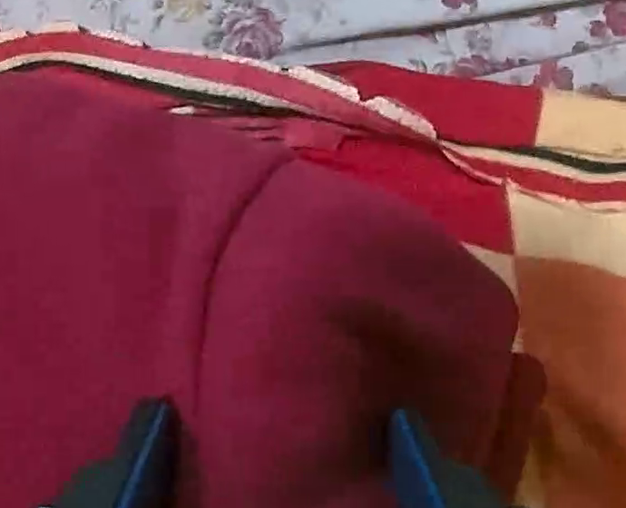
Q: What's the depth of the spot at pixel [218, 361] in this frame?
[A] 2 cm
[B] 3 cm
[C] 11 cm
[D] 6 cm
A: [C] 11 cm
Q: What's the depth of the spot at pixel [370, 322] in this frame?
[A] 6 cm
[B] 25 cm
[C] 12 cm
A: [C] 12 cm
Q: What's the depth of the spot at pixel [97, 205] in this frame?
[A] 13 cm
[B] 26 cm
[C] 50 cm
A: [A] 13 cm
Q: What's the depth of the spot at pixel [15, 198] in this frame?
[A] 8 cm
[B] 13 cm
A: [B] 13 cm
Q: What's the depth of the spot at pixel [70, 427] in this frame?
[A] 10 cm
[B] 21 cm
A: [A] 10 cm
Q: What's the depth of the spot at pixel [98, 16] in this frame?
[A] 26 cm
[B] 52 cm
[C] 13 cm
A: [A] 26 cm
